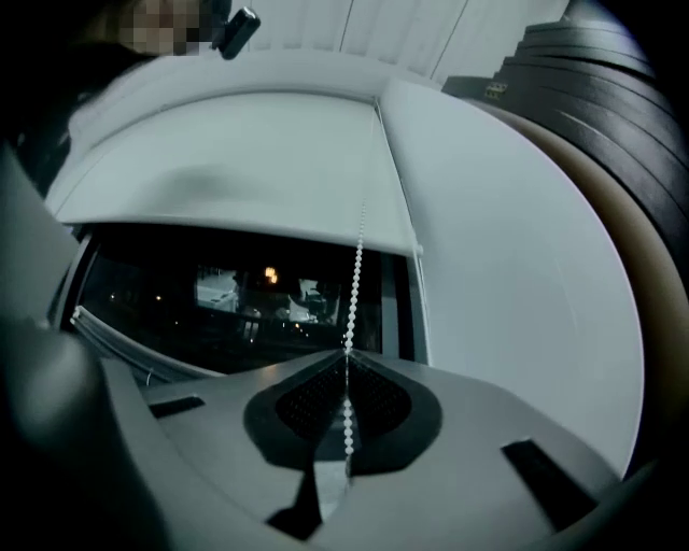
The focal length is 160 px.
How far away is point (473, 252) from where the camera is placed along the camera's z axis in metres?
0.179

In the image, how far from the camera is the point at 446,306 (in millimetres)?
214

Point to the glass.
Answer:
(237, 290)

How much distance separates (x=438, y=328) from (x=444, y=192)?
0.228 metres

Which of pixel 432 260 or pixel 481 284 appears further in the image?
pixel 432 260

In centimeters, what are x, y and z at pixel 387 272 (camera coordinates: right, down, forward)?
(7.7, 0.2, 30.1)

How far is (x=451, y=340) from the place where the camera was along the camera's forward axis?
0.190m

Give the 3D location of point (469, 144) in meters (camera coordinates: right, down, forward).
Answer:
(0.191, -0.197, 0.177)

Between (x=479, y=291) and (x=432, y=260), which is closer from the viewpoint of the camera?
(x=479, y=291)

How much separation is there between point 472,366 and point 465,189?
0.239 metres

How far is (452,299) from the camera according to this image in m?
0.204

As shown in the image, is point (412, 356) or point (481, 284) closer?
point (481, 284)

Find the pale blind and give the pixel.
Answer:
(225,183)

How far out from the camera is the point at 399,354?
0.243m

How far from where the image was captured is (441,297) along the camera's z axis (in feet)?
0.740

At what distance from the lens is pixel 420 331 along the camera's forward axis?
237 millimetres

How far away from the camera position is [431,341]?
0.750ft

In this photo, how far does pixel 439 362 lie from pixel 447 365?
0.016m
